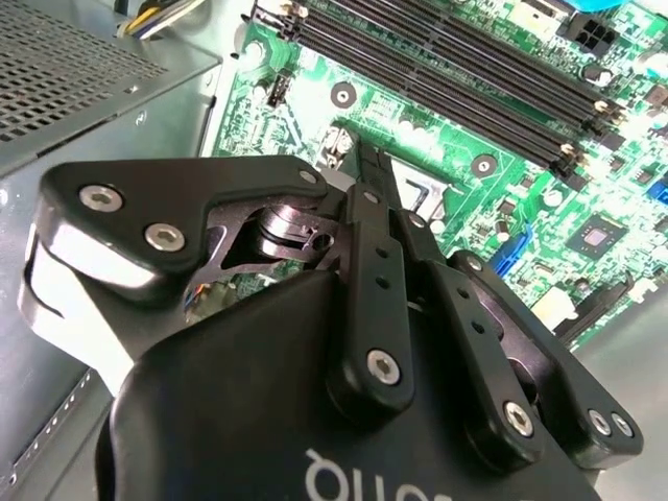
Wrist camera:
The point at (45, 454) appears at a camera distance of 17.6cm.
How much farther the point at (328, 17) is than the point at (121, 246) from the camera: 10.0cm.
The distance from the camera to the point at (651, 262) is 21.6cm.
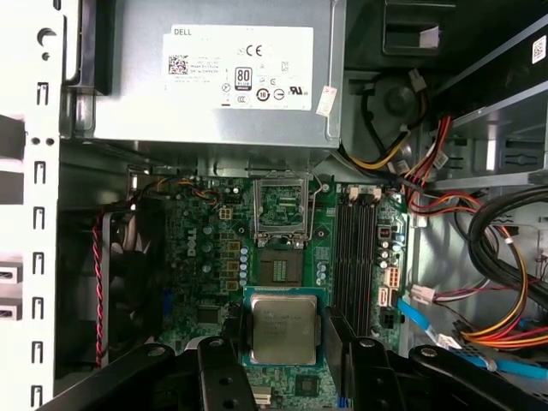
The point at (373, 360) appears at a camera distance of 9.8cm.
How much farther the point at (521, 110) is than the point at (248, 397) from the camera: 14.5cm.
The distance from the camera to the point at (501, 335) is 26.4cm.
